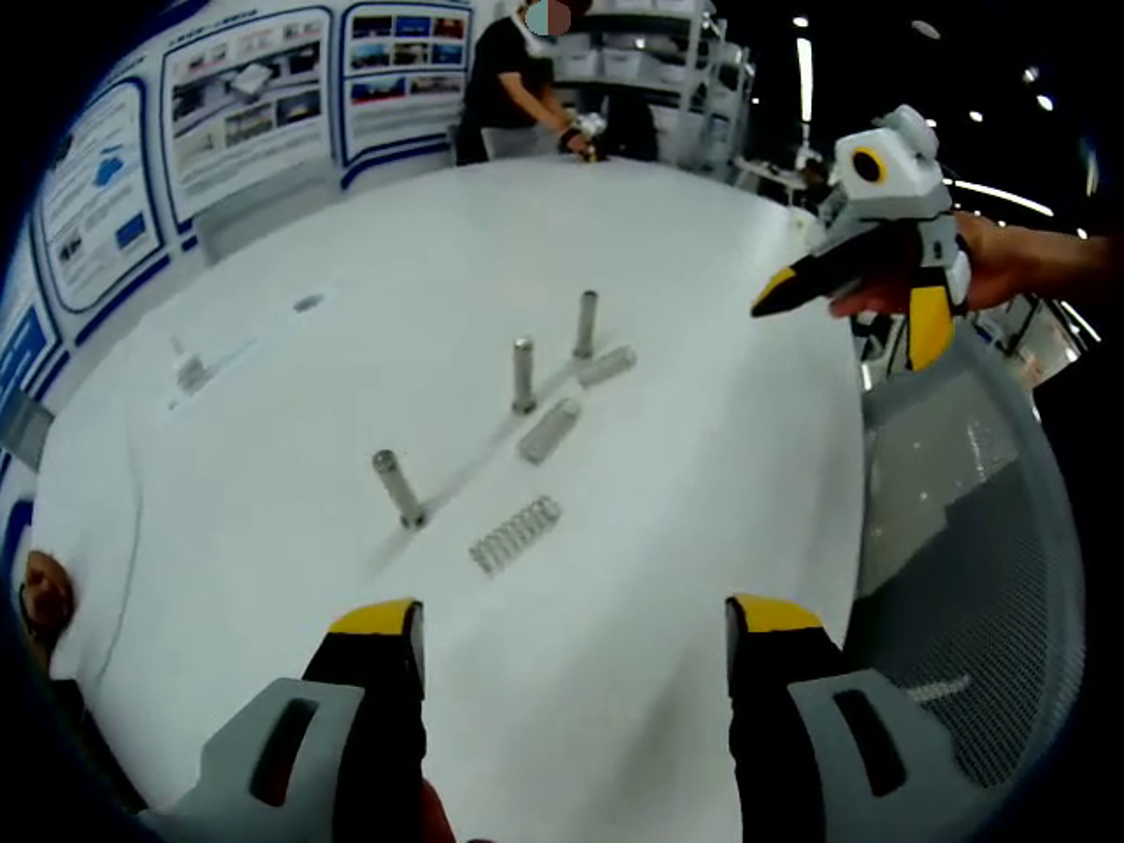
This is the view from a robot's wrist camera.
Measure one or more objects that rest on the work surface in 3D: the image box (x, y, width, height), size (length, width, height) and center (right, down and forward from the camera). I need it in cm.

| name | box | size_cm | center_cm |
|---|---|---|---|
| metal rod | [372, 450, 55, 79] | [1.2, 1.0, 5.7] | [-8.1, 3.7, 17.4] |
| metal rod | [513, 337, 24, 77] | [1.2, 0.7, 5.5] | [-2.4, -2.6, 23.8] |

